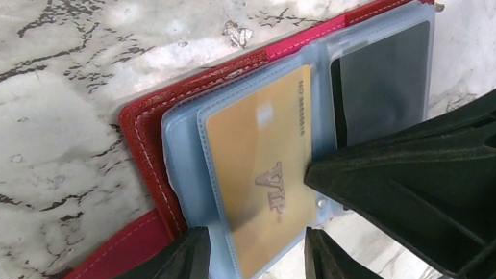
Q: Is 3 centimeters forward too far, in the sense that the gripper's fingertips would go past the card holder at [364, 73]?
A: no
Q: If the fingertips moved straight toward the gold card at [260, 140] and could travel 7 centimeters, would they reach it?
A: yes
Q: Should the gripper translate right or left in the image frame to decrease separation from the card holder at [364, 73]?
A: right
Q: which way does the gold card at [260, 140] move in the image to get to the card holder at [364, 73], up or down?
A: up
